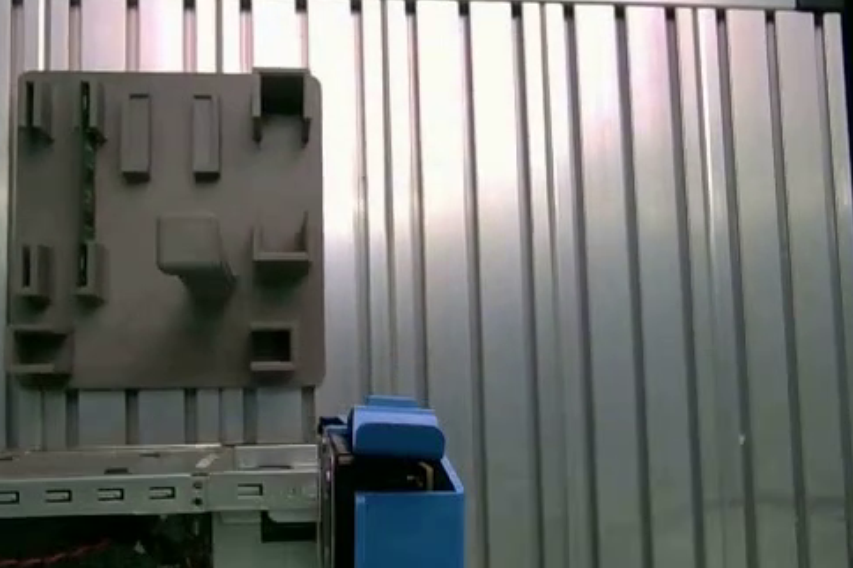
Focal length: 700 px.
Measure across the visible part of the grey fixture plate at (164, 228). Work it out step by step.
Actual size ≈ 21.3 cm
Edges: (163, 75), (166, 387)
Apparent size = √((166 - 163)² + (387 - 75)²) = 312 px
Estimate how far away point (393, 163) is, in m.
0.50
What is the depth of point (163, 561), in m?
0.45
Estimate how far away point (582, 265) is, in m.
0.50
